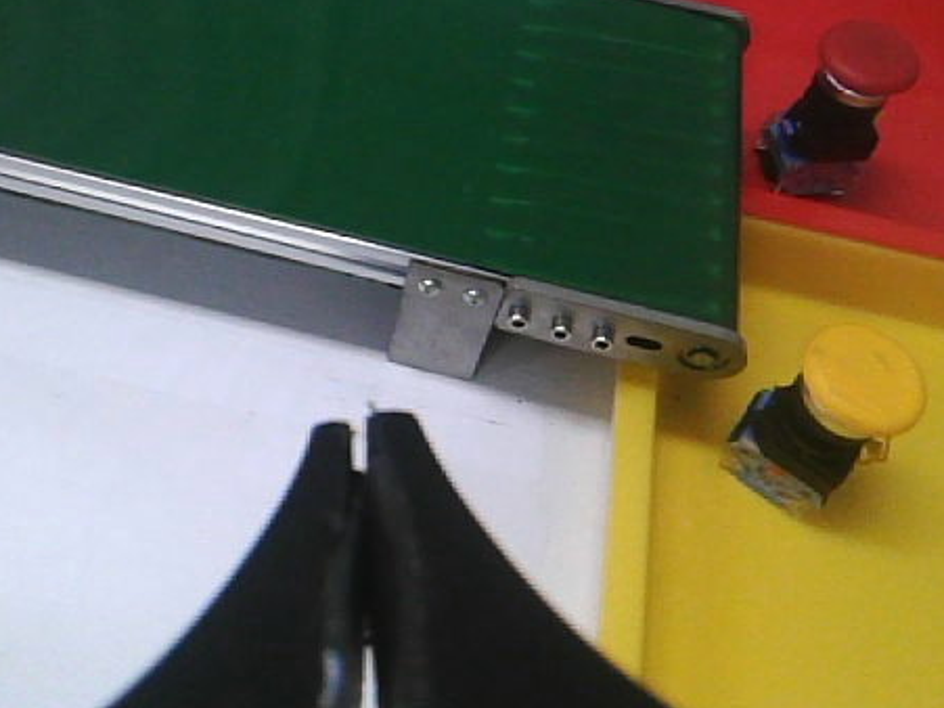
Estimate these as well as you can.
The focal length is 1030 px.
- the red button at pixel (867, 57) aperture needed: 36 millimeters.
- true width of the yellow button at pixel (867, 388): 36 millimeters.
